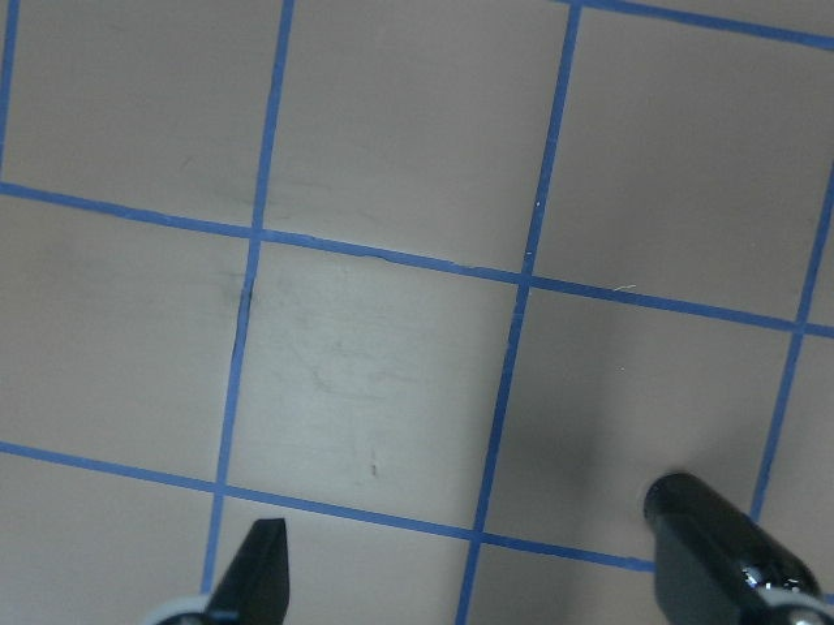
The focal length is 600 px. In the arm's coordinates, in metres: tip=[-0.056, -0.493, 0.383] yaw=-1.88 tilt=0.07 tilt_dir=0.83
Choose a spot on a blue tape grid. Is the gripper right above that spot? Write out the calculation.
Blue tape grid: pixel (256, 233)
Spot straight below the gripper: (461, 345)
Error right in the image ≈ -0.185 m
Error up in the image ≈ 0.103 m
Image right, in the arm's axes = (cos(yaw), sin(yaw)) = (cos(-1.88), sin(-1.88)) = (-0.304, -0.953)
Image up, in the arm's axes = (-sin(yaw), cos(yaw)) = (0.953, -0.304)
Move = error right * image right + error up * image up = -0.185 * (-0.304, -0.953) + 0.103 * (0.953, -0.304) = (0.154, 0.145) m
Goal = tip + move = (-0.056, -0.493) + (0.154, 0.145) = (0.098, -0.348) m
Distance to move = sqrt(0.154^2 + 0.145^2) = 0.212 m
Lined up (within 0.02 m)? 0.212 >= 0.02, so no
